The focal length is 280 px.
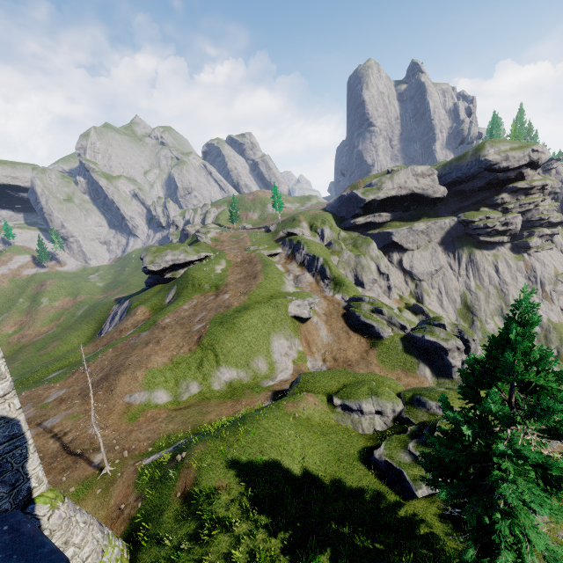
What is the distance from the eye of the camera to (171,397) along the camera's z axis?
89.8 ft

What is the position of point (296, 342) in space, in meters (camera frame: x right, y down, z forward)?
(1.93, 7.68, 35.38)

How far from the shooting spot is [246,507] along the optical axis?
564 inches

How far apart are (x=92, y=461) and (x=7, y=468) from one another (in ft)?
36.2

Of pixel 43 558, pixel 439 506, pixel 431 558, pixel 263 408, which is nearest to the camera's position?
pixel 43 558

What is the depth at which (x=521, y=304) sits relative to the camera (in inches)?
328

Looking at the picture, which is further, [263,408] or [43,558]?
[263,408]

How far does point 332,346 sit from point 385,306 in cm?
958

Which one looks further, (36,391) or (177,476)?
(36,391)

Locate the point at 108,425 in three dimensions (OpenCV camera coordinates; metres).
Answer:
(-14.68, 12.21, 23.91)

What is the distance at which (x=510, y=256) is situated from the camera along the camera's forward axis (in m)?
65.0

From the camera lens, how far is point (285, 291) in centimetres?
4284

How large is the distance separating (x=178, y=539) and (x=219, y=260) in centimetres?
4394

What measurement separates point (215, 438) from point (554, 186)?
87824mm

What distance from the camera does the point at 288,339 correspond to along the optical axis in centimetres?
3472

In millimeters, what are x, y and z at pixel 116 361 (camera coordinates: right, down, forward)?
(-18320, 8940, 31266)

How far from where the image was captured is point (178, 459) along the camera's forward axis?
56.4 feet

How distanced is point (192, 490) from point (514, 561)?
14075mm

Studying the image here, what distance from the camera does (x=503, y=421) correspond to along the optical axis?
8938 mm

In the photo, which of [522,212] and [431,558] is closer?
[431,558]

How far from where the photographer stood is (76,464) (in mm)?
19812

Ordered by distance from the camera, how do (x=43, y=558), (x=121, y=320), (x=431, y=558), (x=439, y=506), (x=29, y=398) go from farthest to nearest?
(x=121, y=320)
(x=29, y=398)
(x=439, y=506)
(x=431, y=558)
(x=43, y=558)

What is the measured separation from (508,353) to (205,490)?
15.6 meters
